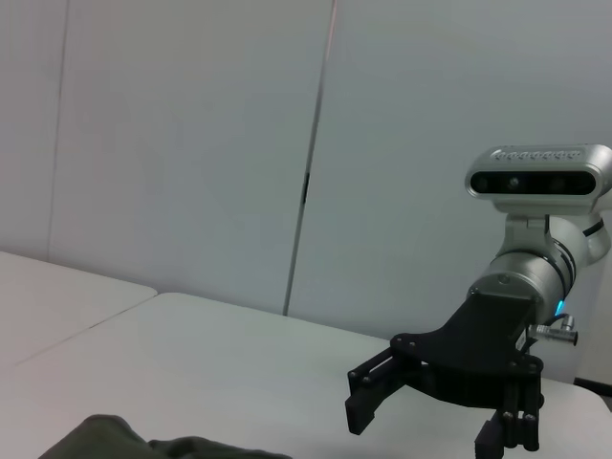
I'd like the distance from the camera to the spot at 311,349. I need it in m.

0.687 metres, roughly.

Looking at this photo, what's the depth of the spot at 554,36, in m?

I'd estimate 0.672 metres.

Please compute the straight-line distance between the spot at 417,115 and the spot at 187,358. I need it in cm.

Approximately 39.7 centimetres.

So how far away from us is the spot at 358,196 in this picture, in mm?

It's 754 millimetres away.

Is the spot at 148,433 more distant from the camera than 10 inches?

Yes.

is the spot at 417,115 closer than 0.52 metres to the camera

No.

